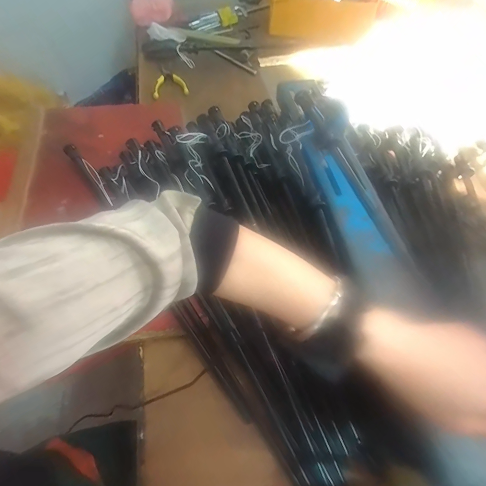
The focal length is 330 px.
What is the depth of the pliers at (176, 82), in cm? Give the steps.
Edge pixels: (152, 92), (189, 92)
True span across the view ≈ 9.0 cm
Span in pixels = 189 − 152 = 37 px
Depth = focal length × true span ÷ span in pixels = 330 × 9.0 ÷ 37 = 80.3 cm
